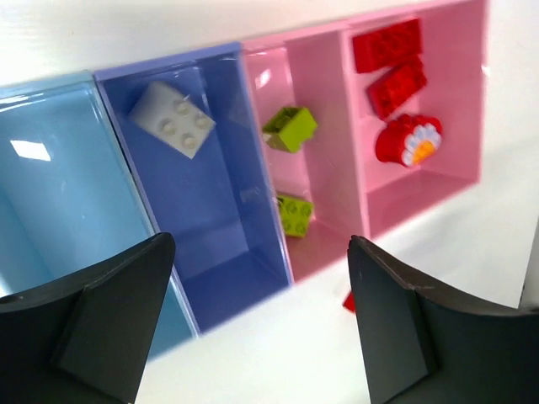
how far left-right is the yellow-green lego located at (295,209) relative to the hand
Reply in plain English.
The side offset from the fingertips to the yellow-green lego located at (295,209) works out to 2.7 cm to the right.
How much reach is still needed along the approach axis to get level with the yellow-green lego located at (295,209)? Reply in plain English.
Along where the gripper points, the separation between its tips and the yellow-green lego located at (295,209) is 9.6 cm.
